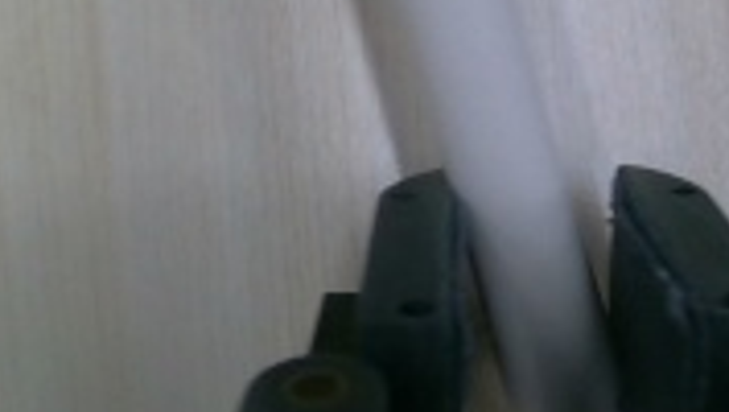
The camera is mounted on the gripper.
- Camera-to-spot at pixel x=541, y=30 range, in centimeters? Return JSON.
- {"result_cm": 11.8}
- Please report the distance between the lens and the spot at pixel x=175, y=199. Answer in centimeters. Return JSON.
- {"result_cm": 11.5}
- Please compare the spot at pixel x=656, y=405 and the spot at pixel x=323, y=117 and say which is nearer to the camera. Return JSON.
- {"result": "spot at pixel x=656, y=405"}
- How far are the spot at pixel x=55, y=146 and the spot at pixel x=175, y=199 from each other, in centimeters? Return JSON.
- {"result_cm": 1.6}
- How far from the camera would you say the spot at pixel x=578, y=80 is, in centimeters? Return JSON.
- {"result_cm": 11.7}
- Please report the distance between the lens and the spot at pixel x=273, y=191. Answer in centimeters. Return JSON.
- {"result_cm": 11.5}
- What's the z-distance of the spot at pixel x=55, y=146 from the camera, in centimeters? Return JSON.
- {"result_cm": 11.6}
